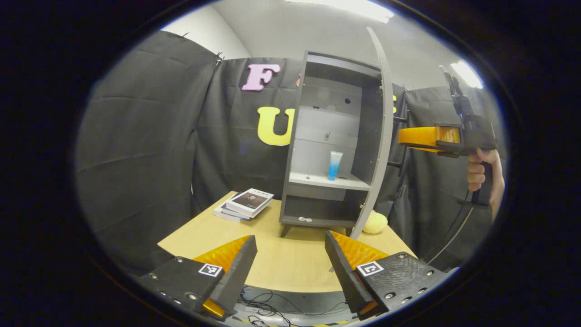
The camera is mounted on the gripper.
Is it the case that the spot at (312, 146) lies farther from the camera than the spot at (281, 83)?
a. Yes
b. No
b.
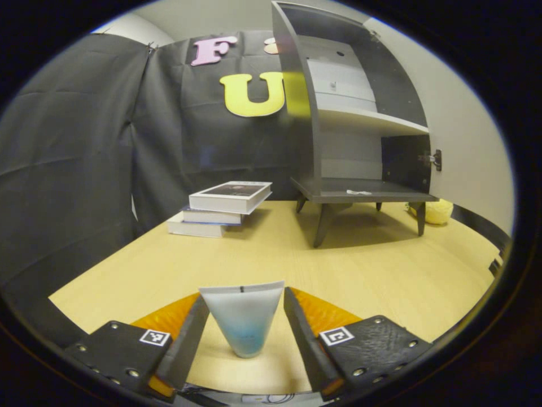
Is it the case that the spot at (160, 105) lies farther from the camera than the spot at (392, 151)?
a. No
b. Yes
b.
